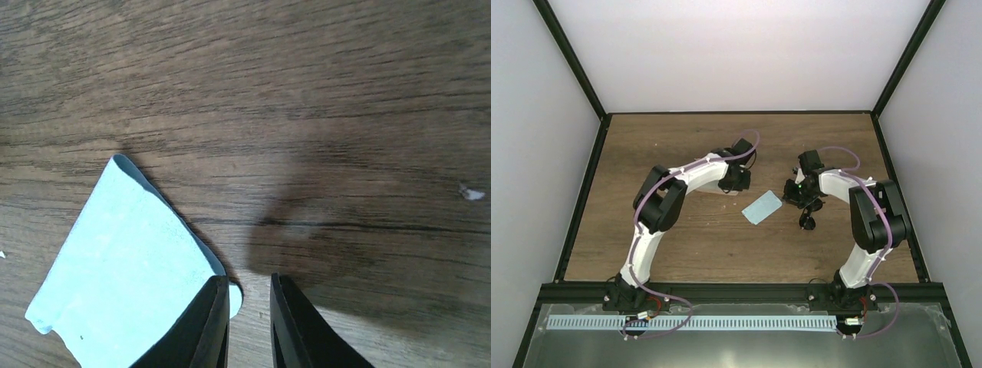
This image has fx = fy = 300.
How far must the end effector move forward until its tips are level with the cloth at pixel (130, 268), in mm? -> 28
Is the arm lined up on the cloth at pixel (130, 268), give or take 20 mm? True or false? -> False.
